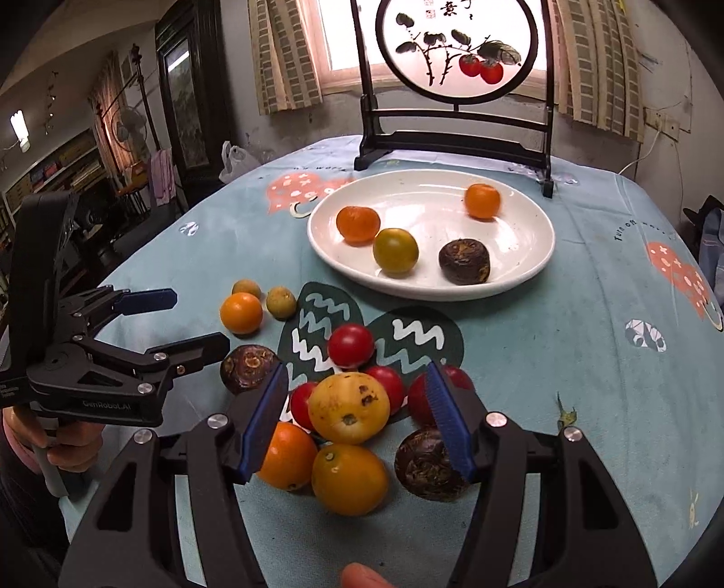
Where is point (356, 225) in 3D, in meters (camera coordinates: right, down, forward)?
(-0.002, -0.067, 0.262)

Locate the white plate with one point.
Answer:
[533,253]

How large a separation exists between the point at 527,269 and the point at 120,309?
334 mm

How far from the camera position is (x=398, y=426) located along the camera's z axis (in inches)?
5.97

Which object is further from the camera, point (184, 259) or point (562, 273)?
point (184, 259)

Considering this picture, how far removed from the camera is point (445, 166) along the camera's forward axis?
1.485 ft

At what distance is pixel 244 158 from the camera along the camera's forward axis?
3.532ft

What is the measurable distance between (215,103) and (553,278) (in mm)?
1697

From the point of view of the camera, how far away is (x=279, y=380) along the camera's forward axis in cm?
10.4

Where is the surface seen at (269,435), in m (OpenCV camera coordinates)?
(-0.032, 0.050, 0.087)

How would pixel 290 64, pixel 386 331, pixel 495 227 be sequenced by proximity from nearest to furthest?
pixel 386 331 → pixel 495 227 → pixel 290 64

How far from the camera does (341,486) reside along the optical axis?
10.2 centimetres

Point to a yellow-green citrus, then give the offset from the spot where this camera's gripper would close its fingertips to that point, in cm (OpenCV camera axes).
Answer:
(394, 249), offset (2.8, -7.3, 9.1)

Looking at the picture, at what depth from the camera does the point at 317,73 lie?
0.934m

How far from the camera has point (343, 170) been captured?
1.578ft

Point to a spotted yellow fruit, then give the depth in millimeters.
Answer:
(348, 407), 116 millimeters

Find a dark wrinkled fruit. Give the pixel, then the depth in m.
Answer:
(464, 261), 0.206 m

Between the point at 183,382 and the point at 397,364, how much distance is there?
172 millimetres

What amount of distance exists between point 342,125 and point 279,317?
1.202 m

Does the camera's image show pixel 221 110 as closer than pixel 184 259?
No

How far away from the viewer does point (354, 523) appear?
0.358 ft
